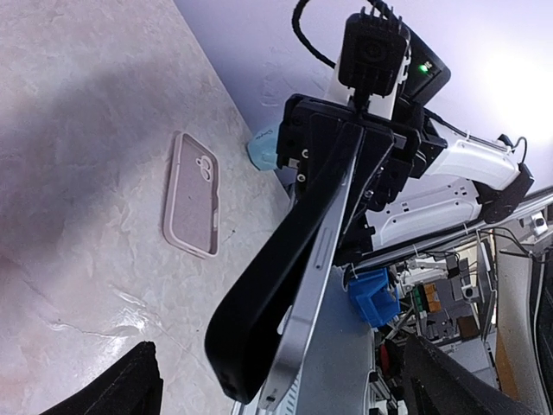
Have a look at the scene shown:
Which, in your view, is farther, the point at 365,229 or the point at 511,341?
the point at 511,341

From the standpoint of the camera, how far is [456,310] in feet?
10.644

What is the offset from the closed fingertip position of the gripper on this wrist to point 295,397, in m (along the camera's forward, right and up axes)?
(0.285, 0.025, -0.220)

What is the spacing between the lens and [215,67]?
595 mm

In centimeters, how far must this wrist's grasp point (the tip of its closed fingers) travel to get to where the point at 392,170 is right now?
16.2

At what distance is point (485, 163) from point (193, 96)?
424mm

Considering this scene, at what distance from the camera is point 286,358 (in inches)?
2.85

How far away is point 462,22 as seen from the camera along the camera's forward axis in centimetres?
45.4

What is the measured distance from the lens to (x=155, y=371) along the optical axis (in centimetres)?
9.1

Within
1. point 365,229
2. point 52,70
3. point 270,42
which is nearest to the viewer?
point 52,70

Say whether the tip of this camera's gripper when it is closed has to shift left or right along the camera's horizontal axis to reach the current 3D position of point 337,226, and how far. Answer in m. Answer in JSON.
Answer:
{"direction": "right", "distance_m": 0.019}

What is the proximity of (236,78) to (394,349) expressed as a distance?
334.9 centimetres

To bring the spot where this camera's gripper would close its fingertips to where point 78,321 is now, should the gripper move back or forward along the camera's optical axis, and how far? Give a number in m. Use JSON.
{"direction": "forward", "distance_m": 0.081}

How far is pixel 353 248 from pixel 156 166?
0.322 metres

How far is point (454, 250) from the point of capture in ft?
2.363

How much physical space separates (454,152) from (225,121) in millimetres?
357

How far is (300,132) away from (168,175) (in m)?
0.179

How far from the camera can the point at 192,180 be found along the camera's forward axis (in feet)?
1.167

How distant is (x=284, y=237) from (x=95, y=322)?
183 mm

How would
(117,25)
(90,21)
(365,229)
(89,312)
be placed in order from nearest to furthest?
(89,312), (90,21), (117,25), (365,229)

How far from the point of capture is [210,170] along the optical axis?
0.401 metres

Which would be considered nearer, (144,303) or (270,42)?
(144,303)

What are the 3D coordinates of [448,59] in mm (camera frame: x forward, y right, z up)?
(505, 348, 304)

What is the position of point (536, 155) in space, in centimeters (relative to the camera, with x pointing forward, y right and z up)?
(55.7, 64.1, 13.1)

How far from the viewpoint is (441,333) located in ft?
10.339

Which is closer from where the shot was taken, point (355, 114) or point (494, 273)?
point (355, 114)

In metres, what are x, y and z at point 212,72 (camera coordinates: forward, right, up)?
(0.522, -0.120, 0.253)
